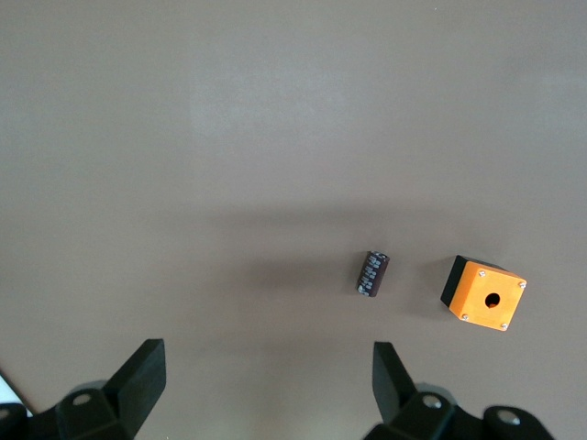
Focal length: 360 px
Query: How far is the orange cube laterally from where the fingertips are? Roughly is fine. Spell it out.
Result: eleven inches to the right
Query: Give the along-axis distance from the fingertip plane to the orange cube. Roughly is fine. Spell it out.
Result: twelve inches
